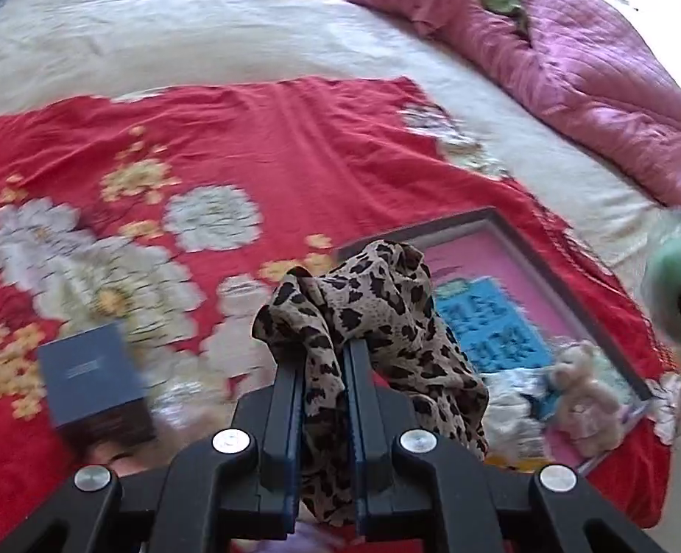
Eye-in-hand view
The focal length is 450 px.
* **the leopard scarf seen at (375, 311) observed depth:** 12 cm
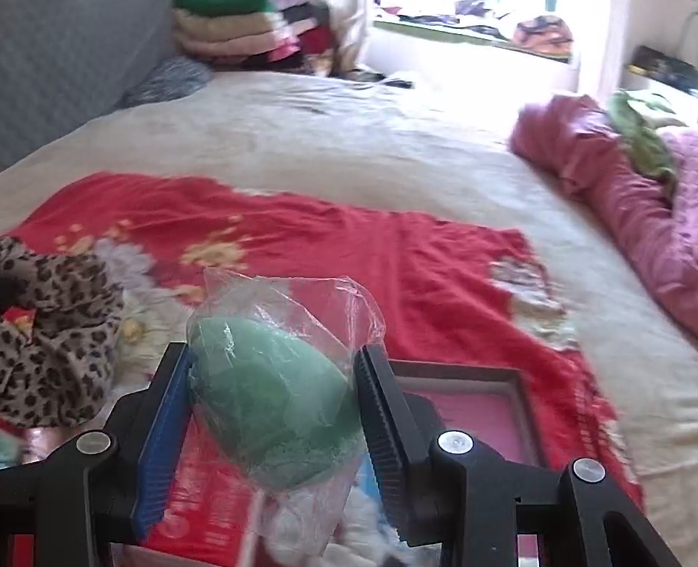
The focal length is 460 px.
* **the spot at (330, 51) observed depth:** 241 cm
